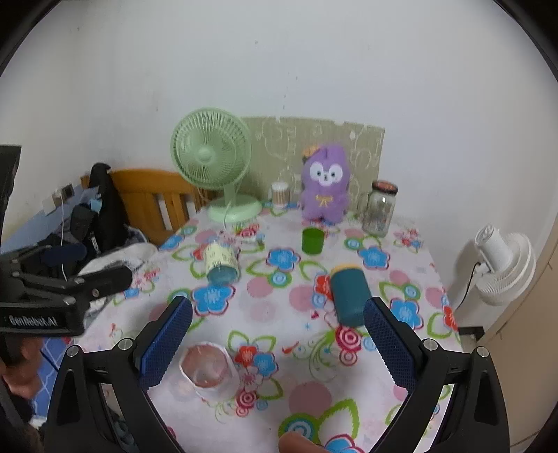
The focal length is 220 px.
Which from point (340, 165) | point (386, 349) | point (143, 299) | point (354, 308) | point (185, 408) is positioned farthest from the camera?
point (340, 165)

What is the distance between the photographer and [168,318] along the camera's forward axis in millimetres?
85

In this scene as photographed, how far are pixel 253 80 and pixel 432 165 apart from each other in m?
0.614

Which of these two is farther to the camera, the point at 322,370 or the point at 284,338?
the point at 284,338

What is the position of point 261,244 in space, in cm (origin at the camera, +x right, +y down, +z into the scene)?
(-4.0, 1.6, 52.0)

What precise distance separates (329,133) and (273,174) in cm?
22.5

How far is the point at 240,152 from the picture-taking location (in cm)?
47.4

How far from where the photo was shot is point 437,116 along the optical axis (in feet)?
1.409

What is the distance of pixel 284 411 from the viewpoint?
0.701ft

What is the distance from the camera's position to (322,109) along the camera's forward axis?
53.0cm

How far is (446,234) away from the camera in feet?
2.021

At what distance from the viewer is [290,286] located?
0.406 metres

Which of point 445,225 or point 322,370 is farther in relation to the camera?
point 445,225

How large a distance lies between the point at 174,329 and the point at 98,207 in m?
1.004

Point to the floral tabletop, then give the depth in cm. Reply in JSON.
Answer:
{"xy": [412, 251], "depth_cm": 49.2}

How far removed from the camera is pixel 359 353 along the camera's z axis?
11.09 inches

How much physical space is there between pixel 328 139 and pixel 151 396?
0.723 meters

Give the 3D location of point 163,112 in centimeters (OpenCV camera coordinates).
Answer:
(-42.6, -47.1, 61.8)
